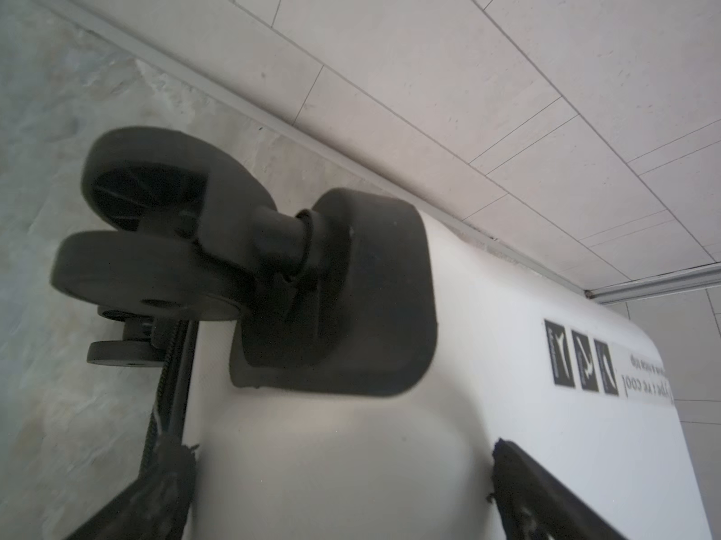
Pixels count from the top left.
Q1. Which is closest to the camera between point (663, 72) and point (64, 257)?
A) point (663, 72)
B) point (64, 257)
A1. B

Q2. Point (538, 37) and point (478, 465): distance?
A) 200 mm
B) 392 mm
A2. B

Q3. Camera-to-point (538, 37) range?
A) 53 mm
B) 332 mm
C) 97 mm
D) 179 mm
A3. B

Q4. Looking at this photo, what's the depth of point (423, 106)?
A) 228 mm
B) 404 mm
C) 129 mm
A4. B

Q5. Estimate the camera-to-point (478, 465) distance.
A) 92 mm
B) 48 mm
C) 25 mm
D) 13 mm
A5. A

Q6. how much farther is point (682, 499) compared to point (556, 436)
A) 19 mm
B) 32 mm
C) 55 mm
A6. C

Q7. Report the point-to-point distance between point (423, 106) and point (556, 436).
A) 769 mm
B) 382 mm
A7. B

